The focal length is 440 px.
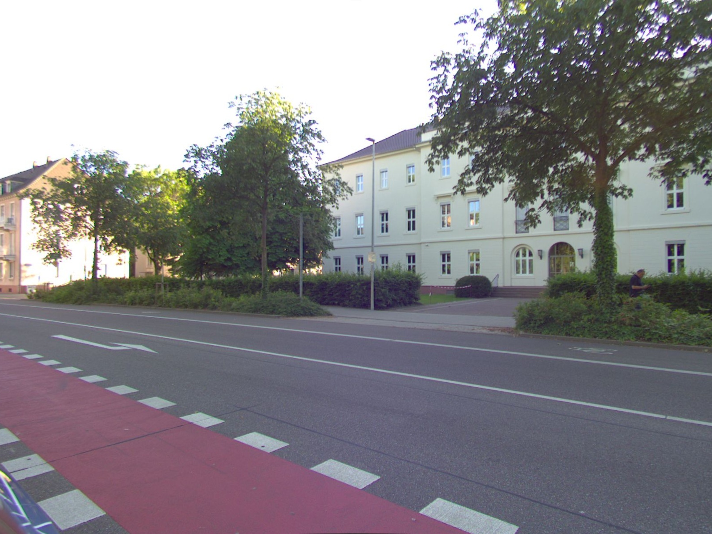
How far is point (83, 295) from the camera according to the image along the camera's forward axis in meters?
30.2

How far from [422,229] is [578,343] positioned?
28.9m

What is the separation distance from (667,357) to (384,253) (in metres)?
33.8

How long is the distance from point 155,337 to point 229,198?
9.89 metres

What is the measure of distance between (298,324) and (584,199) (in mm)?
10519

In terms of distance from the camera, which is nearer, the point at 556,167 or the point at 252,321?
the point at 556,167

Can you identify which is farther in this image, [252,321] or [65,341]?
[252,321]

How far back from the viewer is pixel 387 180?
4204 cm

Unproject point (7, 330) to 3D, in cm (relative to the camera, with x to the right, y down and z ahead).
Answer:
(-1026, 183, 1316)

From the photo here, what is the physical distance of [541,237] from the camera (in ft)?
106

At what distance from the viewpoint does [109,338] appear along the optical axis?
11012 mm

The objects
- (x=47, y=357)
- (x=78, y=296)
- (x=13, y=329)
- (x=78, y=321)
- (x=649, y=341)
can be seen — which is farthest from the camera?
(x=78, y=296)

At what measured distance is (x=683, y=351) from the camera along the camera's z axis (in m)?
9.30

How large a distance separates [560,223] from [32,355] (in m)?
31.4

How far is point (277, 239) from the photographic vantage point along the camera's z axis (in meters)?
33.5

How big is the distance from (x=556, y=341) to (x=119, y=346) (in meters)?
10.3

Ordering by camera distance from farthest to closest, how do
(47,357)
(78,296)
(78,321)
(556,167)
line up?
(78,296)
(78,321)
(556,167)
(47,357)

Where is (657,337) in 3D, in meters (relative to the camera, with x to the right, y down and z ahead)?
(7.06, 1.61, 10.33)

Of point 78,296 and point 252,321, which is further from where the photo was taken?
point 78,296

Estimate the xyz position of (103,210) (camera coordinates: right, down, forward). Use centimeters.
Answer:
(-1634, -355, 2890)

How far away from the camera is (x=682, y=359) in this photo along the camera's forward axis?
8209mm

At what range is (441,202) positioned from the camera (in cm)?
3784

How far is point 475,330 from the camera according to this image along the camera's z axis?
13459 mm
